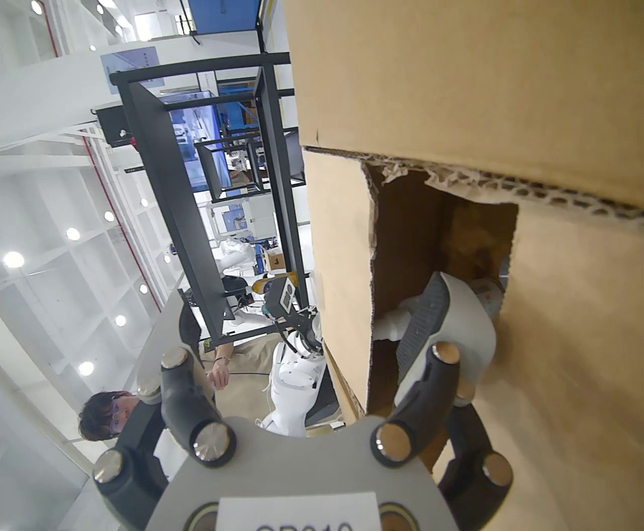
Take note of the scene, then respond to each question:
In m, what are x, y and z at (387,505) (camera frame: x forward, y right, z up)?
(0.047, 0.015, -0.048)

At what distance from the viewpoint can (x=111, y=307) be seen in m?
4.236

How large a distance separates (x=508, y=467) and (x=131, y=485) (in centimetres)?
9.9

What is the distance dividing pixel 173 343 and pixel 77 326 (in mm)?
4998

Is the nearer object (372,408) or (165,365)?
(165,365)

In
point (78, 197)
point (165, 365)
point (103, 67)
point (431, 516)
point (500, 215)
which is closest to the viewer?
point (431, 516)

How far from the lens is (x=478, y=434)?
71 millimetres

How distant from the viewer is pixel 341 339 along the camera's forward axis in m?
0.232

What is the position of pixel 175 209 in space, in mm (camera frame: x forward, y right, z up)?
(664, -382, 158)

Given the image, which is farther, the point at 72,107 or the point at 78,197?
the point at 78,197

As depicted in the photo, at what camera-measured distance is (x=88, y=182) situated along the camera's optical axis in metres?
4.126

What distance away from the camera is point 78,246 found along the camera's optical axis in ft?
12.415

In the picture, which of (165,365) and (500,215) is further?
(500,215)

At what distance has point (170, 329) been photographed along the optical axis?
92mm

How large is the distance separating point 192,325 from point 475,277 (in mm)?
258

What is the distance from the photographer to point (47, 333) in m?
3.038

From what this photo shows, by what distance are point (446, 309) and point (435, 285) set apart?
0.015m

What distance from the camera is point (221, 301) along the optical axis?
928mm

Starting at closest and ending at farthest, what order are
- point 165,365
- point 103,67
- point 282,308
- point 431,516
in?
point 431,516
point 165,365
point 282,308
point 103,67

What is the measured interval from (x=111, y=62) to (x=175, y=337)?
14.294ft

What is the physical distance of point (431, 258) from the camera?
0.288 metres

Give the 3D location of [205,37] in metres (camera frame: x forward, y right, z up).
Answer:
(2.895, -1.396, 3.009)

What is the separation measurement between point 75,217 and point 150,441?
5460 millimetres
